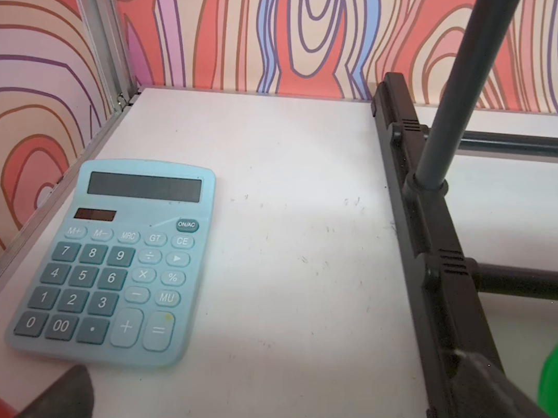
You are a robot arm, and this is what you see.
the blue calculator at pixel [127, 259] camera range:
25 centimeters
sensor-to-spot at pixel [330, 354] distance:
24 centimeters
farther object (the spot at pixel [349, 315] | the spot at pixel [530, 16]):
the spot at pixel [530, 16]
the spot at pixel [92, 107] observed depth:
43 centimeters
